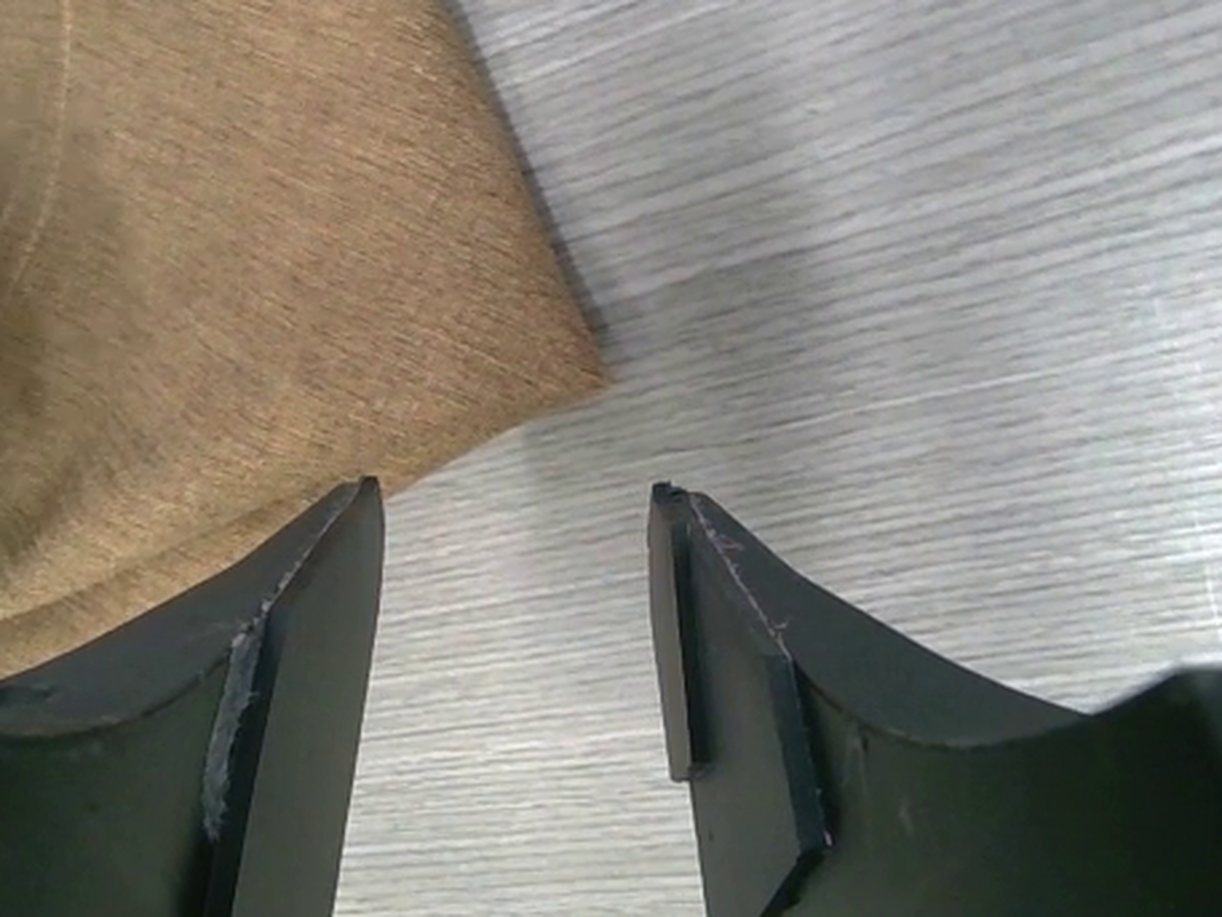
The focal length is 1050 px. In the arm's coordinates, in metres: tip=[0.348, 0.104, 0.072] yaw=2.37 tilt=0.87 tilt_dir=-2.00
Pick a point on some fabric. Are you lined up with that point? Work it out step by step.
Fabric: at (84, 100)
Where the gripper would land if it went straight down: (630, 470)
Error right in the picture ≈ -0.124 m
Error up in the picture ≈ 0.076 m
Picture right, in the arm's axes = (cos(yaw), sin(yaw)) = (cos(2.37), sin(2.37)) = (-0.717, 0.697)
Picture up, in the arm's axes = (-sin(yaw), cos(yaw)) = (-0.697, -0.717)
Move = error right × picture right + error up × picture up = -0.124 × (-0.717, 0.697) + 0.076 × (-0.697, -0.717) = (0.036, -0.141) m
Goal = tip + move = (0.348, 0.104) + (0.036, -0.141) = (0.384, -0.037) m
Length of the move = √(0.036² + (-0.141)²) = 0.146 m
Lined up (within 0.02 m)? 0.146 ≥ 0.02, so no
